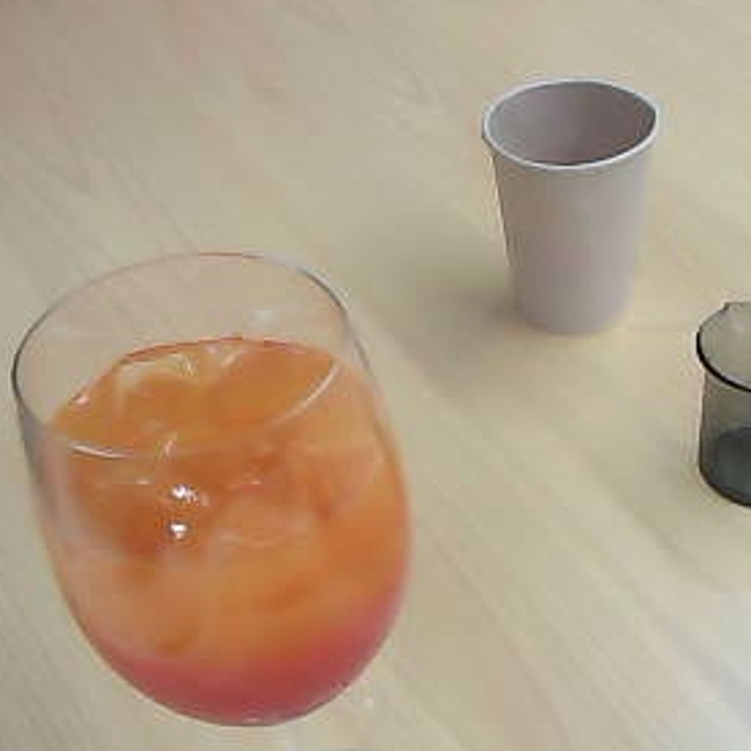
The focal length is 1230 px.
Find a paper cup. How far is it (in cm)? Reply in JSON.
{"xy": [567, 142], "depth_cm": 55.6}
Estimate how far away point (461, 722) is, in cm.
41.7
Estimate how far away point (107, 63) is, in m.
0.768
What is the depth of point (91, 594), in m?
0.242
